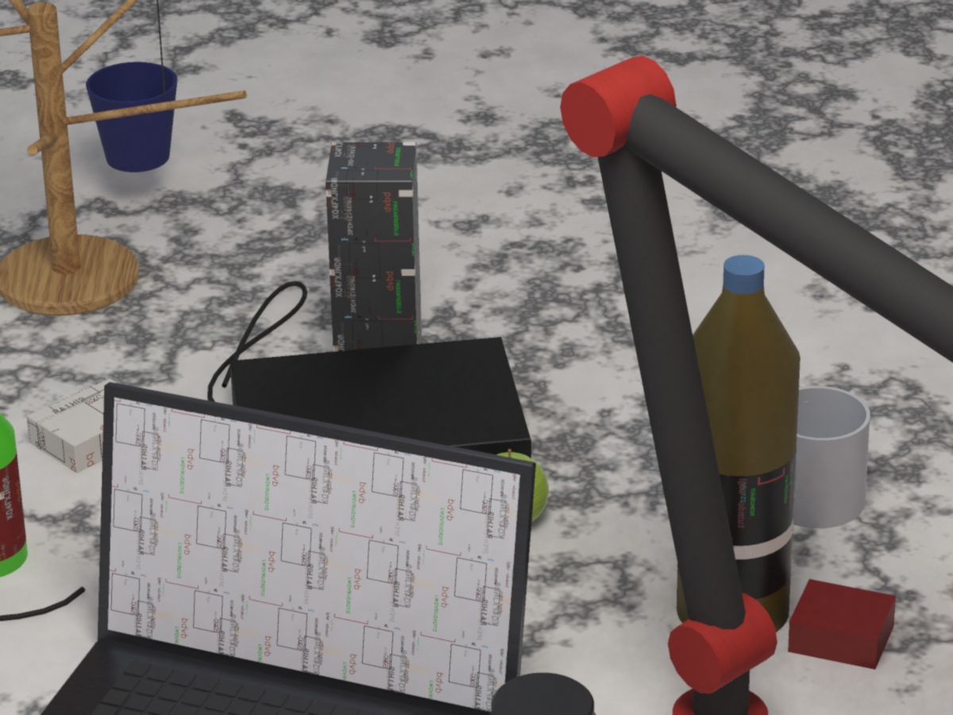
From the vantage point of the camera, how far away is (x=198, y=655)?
7.991 ft

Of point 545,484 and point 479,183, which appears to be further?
point 479,183

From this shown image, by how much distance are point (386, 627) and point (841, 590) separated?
0.363m

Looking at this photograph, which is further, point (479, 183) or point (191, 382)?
point (479, 183)

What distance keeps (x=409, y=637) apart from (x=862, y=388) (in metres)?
0.587

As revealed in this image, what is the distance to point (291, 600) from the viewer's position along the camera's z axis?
94.20 inches

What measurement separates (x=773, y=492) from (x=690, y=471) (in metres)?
0.176

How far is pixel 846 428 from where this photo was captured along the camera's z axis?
2.623 metres

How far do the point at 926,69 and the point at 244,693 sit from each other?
1.228m

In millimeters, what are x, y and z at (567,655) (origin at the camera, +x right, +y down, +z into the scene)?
(70, 229, 2453)

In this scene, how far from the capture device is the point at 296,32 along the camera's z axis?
3.389 metres

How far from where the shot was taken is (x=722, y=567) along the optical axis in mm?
2267

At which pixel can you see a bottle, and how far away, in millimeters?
[752,430], 2361 millimeters

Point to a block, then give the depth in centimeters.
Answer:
(842, 624), 243.3 centimeters

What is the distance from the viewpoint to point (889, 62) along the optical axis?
330.8cm

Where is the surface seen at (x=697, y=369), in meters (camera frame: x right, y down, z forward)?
(0.154, 0.009, 2.230)

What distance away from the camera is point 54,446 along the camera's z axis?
268.8 cm

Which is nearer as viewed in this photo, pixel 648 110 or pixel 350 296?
pixel 648 110

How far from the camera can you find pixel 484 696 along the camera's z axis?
7.743ft
